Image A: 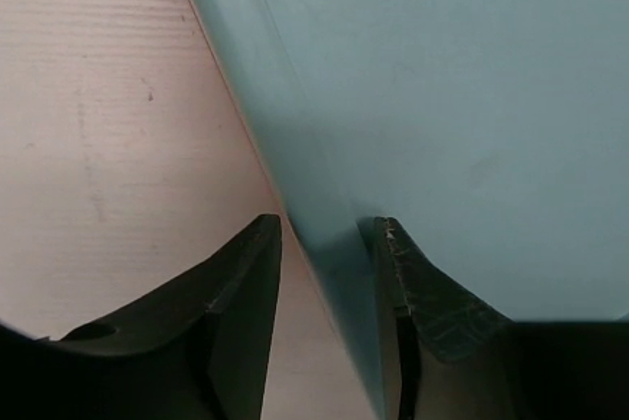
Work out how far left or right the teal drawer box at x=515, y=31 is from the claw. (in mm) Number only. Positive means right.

50

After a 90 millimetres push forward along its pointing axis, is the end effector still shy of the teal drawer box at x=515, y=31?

No.

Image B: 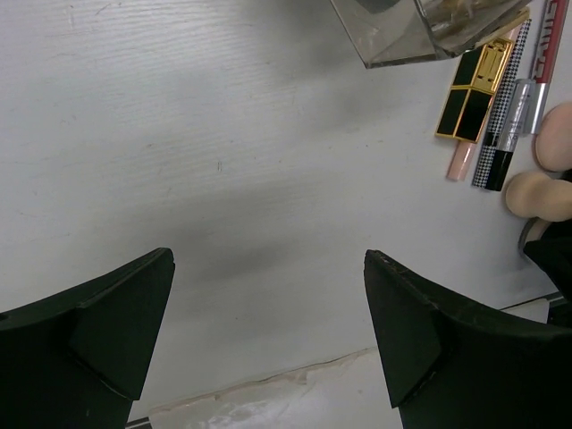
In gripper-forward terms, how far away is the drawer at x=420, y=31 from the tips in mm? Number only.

45

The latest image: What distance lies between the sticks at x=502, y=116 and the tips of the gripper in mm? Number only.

248

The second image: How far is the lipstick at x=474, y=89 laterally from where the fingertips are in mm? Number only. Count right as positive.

146

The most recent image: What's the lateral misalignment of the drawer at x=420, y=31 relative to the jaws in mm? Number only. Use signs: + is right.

54

